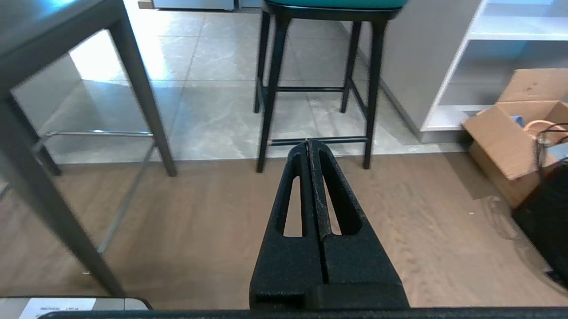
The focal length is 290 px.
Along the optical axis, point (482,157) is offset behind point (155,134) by 26.1 cm.
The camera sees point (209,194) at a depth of 96.3 cm.
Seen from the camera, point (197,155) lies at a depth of 109.4 cm.
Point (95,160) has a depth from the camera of 104.2 cm.
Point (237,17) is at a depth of 223.4 cm.
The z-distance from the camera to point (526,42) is 125.7 cm.
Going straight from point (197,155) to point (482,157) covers 110.9 cm.
